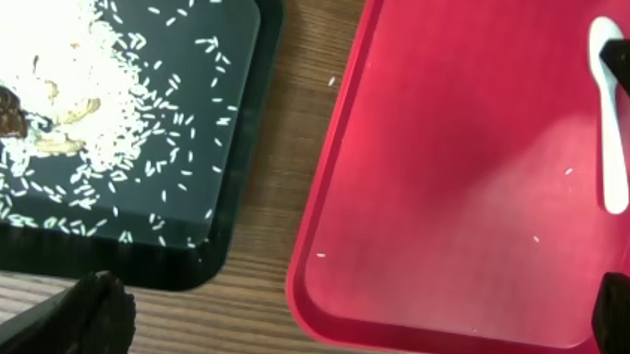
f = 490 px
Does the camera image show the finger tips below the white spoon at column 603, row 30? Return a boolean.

True

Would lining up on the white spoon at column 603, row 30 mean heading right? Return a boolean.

True

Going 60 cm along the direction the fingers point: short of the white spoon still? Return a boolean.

False

